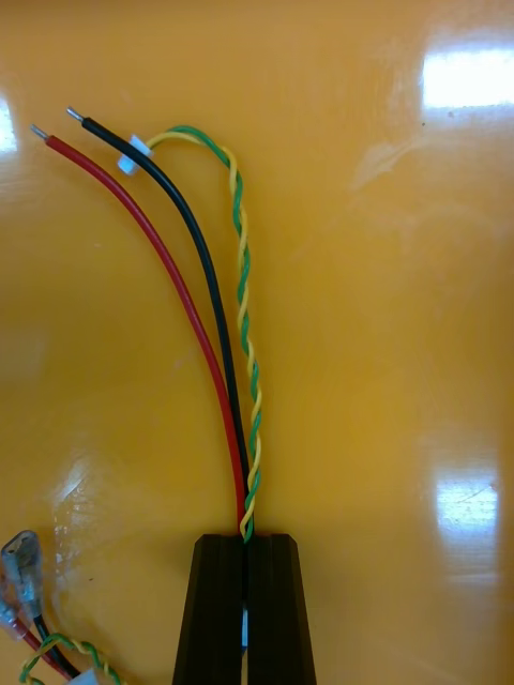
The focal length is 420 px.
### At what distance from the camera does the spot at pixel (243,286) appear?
Roughly 0.091 meters from the viewpoint.

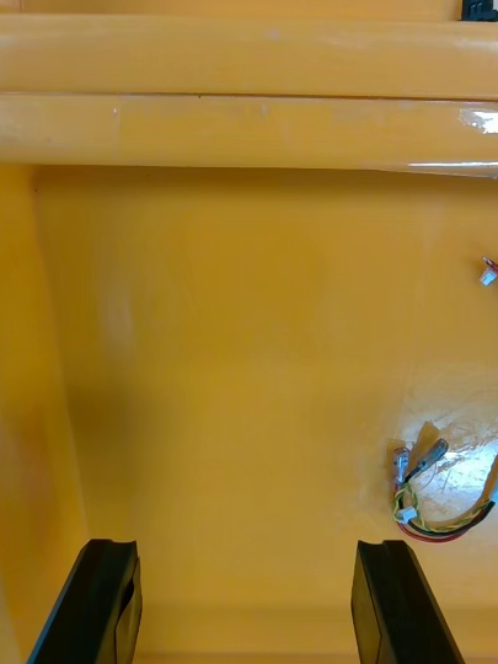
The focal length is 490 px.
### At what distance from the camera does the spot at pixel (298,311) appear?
Roughly 0.194 meters from the viewpoint.

